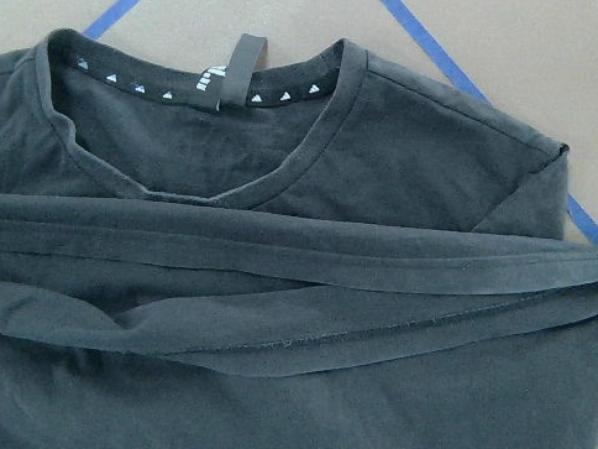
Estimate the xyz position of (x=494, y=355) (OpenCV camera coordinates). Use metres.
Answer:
(0.114, 0.077, 0.331)

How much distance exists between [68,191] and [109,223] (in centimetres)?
4.5

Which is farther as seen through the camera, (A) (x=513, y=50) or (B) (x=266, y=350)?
(A) (x=513, y=50)

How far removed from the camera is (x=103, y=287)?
348mm

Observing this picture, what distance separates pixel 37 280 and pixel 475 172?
0.274 m

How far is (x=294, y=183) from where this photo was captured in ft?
1.148

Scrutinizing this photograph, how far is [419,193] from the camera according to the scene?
0.348 m

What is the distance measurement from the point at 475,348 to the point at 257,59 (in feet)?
0.730

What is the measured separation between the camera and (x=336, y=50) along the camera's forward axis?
350 mm

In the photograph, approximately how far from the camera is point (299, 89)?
35.5 centimetres

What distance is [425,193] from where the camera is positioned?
0.348m

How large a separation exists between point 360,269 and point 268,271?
0.178 ft

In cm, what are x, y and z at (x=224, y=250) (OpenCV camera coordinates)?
(-4.5, 1.6, 34.0)

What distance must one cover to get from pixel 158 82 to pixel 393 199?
0.166 meters

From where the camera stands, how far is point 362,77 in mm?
341

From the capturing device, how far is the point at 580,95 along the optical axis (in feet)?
1.176

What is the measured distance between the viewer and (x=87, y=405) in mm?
341

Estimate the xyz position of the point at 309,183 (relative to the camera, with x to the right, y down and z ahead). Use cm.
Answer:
(0.6, -2.5, 35.0)

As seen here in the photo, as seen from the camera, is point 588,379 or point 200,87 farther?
point 200,87

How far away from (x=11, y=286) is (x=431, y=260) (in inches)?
9.70
